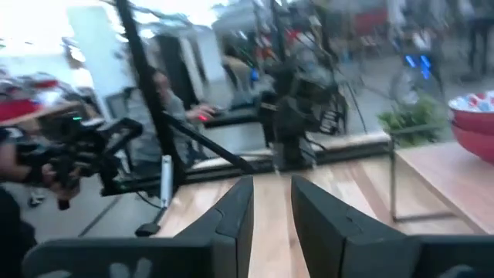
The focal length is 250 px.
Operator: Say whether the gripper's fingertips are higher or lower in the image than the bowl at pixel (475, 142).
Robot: Lower
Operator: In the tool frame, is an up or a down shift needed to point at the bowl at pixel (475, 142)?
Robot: Down
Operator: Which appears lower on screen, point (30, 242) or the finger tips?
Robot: Point (30, 242)
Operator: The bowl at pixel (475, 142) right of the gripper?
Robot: Yes
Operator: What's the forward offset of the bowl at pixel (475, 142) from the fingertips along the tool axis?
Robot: Roughly 0.200 metres
